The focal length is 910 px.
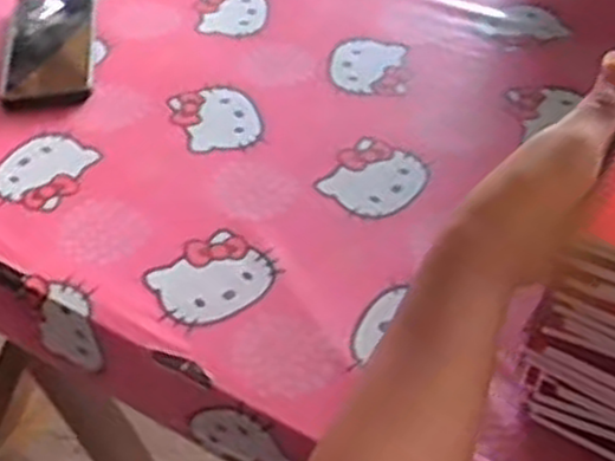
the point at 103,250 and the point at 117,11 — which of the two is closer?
the point at 103,250

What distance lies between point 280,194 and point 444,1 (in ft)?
1.000

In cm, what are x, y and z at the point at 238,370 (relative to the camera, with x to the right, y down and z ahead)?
(-4.3, 8.7, 57.6)

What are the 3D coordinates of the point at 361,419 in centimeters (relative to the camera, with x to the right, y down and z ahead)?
(2.2, 7.8, 38.5)

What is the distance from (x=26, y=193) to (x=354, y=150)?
0.837 feet

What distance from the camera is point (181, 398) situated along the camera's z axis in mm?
597

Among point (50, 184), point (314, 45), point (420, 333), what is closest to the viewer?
point (420, 333)

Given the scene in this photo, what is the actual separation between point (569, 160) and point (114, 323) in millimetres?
317

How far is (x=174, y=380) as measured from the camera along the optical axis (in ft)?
1.927

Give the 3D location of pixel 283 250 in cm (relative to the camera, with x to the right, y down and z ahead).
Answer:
(-1.7, 1.3, 64.5)

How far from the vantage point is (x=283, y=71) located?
80.2cm

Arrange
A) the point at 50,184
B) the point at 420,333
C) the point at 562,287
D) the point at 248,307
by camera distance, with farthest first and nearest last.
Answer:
the point at 50,184 → the point at 248,307 → the point at 562,287 → the point at 420,333

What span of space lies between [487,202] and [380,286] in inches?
8.51

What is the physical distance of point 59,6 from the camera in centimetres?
84.9

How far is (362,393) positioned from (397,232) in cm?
27.9

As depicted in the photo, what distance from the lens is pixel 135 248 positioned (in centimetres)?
64.9

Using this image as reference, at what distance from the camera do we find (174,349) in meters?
0.587

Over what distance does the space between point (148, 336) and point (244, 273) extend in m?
0.081

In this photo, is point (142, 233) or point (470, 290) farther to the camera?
point (142, 233)

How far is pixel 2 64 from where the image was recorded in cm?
79.2

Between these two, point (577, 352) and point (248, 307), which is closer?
point (577, 352)

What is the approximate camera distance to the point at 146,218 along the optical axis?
671 mm

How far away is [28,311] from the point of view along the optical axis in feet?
2.144
